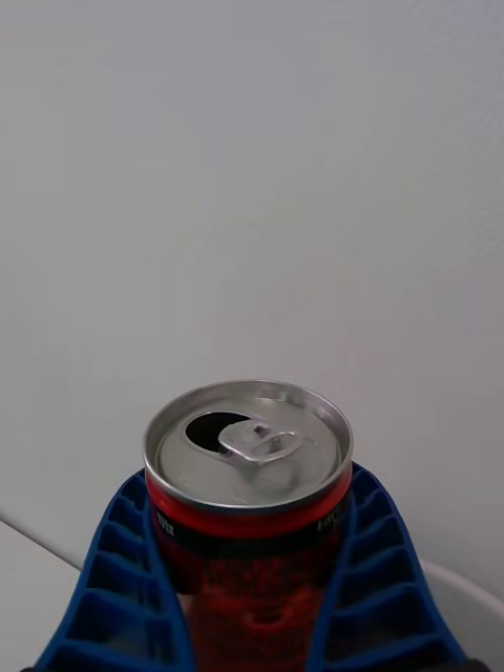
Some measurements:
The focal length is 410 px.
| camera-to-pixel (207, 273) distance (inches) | 9.5 |
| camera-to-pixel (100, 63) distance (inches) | 8.9 |
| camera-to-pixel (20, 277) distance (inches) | 12.8 |
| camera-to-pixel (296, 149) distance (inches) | 7.6 |
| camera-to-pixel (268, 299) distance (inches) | 9.0 |
